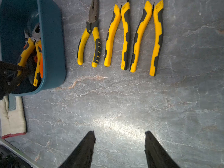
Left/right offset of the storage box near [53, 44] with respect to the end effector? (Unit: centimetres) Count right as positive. -15.5
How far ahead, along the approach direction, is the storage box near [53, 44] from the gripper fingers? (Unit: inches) 6.9
